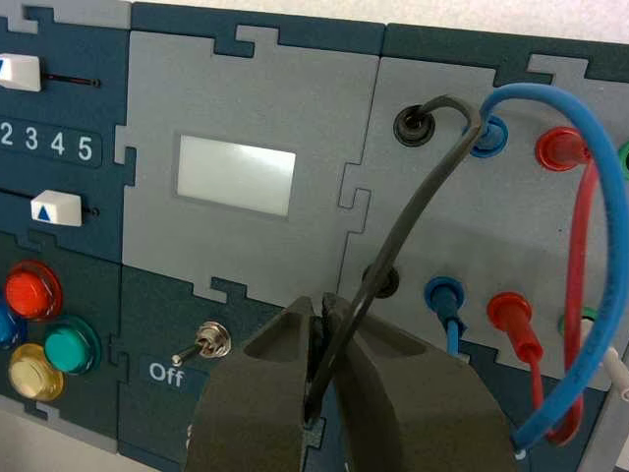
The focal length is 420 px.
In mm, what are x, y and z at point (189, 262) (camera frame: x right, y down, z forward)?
(-55, 11, 180)

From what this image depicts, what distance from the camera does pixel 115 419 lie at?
21.3 centimetres

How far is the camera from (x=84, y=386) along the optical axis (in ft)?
0.698

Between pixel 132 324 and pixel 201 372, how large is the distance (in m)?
0.041

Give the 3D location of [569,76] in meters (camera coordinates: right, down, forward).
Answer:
(0.079, -0.050, 0.132)

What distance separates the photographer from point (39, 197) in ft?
0.583

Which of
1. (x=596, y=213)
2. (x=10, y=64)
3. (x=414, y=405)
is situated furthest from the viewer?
(x=10, y=64)

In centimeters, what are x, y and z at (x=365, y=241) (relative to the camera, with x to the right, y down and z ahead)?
(1.9, 0.2, 16.0)

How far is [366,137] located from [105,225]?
4.85 inches

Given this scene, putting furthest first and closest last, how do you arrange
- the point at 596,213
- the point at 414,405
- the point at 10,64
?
the point at 10,64, the point at 596,213, the point at 414,405

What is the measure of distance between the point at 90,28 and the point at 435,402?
185 millimetres

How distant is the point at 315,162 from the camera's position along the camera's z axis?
0.157 m

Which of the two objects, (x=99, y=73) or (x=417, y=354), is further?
(x=99, y=73)

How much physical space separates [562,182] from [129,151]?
0.543 ft

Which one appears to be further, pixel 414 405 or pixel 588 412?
pixel 588 412

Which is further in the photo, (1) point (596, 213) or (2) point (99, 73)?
(2) point (99, 73)

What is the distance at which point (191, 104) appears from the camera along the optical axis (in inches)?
6.45

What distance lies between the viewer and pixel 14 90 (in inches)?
7.15

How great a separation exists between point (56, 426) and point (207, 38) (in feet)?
0.723

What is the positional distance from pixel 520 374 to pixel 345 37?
0.137 metres

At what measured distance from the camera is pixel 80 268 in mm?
196

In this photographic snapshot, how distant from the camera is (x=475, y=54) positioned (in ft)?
0.449

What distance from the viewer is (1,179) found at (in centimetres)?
19.5
